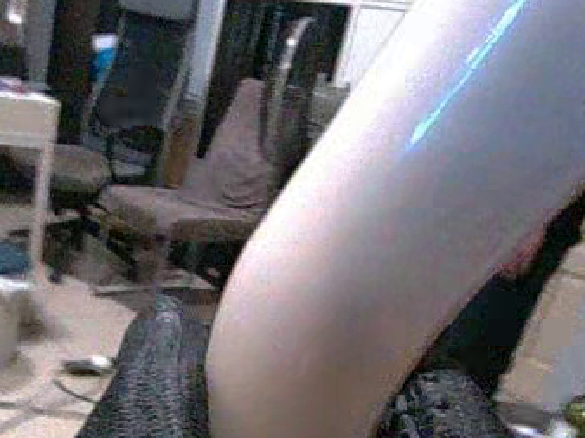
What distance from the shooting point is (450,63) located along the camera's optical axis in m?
0.067

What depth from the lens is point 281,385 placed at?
65 millimetres

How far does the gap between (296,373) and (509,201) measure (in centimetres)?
2.5

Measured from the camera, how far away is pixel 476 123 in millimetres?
65

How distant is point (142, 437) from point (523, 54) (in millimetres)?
48

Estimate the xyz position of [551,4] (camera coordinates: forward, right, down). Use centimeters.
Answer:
(6.6, 2.2, -1.9)

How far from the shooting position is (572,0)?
66 millimetres

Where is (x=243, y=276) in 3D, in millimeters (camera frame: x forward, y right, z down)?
(71, -5, 6)

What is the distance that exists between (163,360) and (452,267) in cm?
3.1

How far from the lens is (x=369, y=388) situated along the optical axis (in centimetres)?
6.6

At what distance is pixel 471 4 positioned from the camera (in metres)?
0.068

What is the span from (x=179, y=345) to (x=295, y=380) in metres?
0.018

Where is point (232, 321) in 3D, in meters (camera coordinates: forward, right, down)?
(0.070, -0.006, 0.010)

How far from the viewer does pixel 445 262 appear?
0.066 m

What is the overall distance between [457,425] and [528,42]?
36mm

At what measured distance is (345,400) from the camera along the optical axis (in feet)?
0.215

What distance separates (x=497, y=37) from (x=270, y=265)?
29 mm

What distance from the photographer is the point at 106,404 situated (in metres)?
0.070
